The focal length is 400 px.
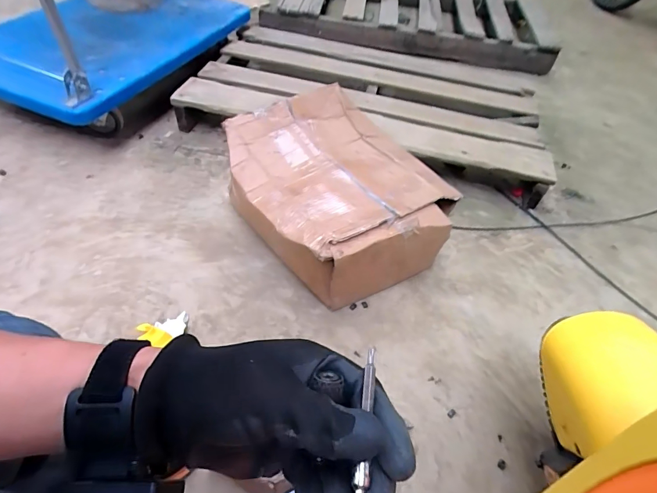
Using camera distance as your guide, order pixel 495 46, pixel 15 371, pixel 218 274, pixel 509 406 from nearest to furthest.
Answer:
pixel 15 371
pixel 509 406
pixel 218 274
pixel 495 46

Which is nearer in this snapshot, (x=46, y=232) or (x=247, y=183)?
(x=247, y=183)

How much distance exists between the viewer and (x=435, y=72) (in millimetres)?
1462

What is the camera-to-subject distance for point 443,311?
917 mm

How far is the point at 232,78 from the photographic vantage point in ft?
4.250

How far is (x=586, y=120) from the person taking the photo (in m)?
1.511

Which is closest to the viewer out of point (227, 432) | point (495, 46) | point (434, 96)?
point (227, 432)

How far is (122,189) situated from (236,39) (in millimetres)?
738

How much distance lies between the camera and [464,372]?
0.825 meters

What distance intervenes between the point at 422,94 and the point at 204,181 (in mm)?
798

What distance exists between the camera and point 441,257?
3.340 ft

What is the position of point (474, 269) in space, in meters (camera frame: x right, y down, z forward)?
(0.369, 0.058, 1.014)

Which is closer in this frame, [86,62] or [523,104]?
[86,62]

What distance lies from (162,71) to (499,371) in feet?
4.125

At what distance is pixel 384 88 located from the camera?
1393 mm

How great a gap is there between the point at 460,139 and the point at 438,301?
0.535 metres

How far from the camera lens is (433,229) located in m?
0.821

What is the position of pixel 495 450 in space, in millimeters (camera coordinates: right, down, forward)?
(305, 371, 733)

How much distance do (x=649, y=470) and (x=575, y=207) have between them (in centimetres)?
119.0

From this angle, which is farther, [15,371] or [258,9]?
[258,9]

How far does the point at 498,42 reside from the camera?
5.503 feet

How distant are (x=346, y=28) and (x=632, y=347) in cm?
151.3

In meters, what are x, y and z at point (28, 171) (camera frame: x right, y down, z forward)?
(-0.811, -0.204, 1.089)
